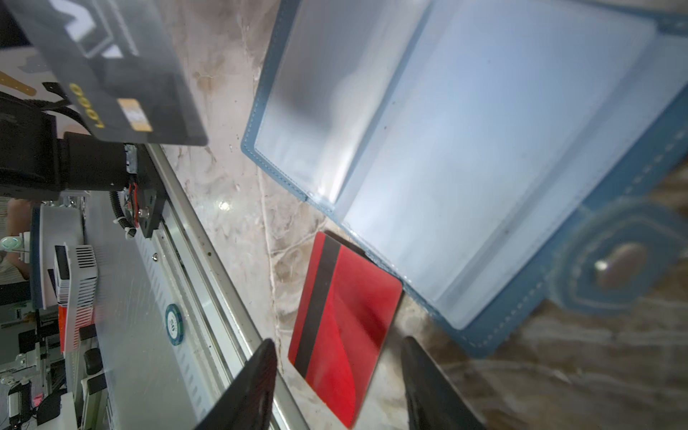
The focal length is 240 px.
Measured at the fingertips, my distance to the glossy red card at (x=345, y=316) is 0.03 m.
